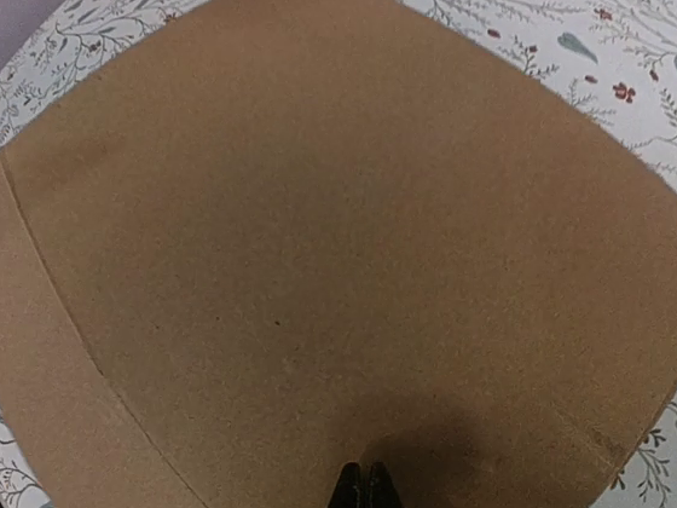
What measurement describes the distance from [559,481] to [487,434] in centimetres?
4.3

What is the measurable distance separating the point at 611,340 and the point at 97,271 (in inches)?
11.12

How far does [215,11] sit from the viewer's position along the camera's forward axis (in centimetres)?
29.9

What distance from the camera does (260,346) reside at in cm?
18.7

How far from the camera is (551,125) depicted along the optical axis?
0.217 metres

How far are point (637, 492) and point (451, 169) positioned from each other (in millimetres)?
191

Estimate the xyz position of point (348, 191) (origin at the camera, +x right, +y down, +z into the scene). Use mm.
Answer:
(5, -32, 213)

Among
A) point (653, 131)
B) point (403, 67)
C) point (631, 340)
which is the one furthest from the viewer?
point (403, 67)

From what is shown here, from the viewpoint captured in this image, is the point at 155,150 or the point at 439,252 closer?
the point at 439,252

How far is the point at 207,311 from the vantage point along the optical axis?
0.198 metres

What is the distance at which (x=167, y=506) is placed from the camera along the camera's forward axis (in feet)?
0.530

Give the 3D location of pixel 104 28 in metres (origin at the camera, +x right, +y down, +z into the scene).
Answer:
(-0.239, -0.229, 0.330)

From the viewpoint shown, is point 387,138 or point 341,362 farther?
point 387,138

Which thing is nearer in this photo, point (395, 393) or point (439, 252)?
point (395, 393)

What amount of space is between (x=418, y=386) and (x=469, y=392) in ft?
0.075

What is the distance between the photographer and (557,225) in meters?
0.192

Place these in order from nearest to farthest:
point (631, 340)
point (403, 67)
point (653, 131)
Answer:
point (631, 340)
point (653, 131)
point (403, 67)

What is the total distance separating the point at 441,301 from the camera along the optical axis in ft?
0.607

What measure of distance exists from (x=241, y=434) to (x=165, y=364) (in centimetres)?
5.4

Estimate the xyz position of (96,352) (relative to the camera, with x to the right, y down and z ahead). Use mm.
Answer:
(-136, 54, 199)

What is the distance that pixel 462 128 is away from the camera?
22.2 centimetres

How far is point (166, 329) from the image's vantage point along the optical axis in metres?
0.197

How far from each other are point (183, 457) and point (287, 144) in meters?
0.176
